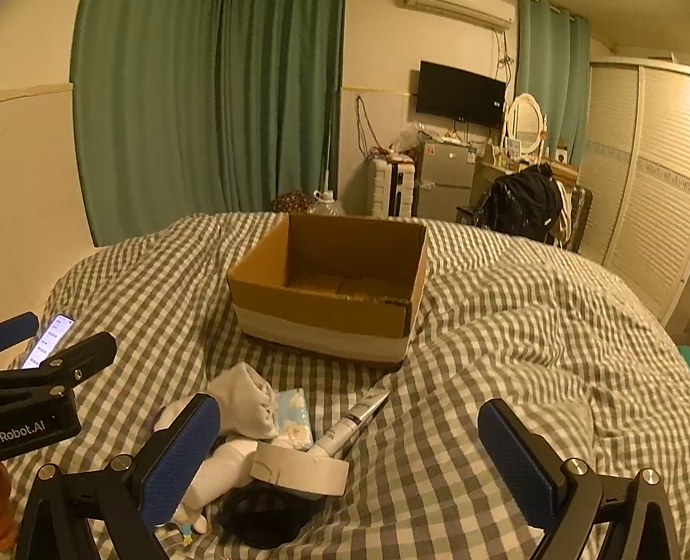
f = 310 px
What's the z-distance of the surface at x=590, y=343 from the camera? Roughly is fine. Say it as you would aloud. -> Three hundred seventy-one millimetres.
The surface at x=410, y=190 is how far from the camera? Roughly is fine. Say it as you would aloud. -> Two thousand one millimetres.
Depth estimate for the surface at x=475, y=199, please. Roughly is fine. Say it as you would aloud. -> Two thousand one hundred thirty-eight millimetres.
Depth to the surface at x=349, y=182, please. Roughly is fine. Say it as you would aloud. -> Two thousand three hundred seventy-eight millimetres.
Where along the depth axis is the surface at x=509, y=275, counting from the camera? Roughly is fine. Say it as you would aloud. -> Four hundred fifty-seven millimetres.
Which one is less deep in the scene, the surface at x=115, y=417 or the surface at x=277, y=329? -> The surface at x=115, y=417.
How far is the surface at x=475, y=199 located from the surface at x=115, y=417? Roughly is fine. Say it as you would aloud. -> Two thousand three hundred eighty-three millimetres.
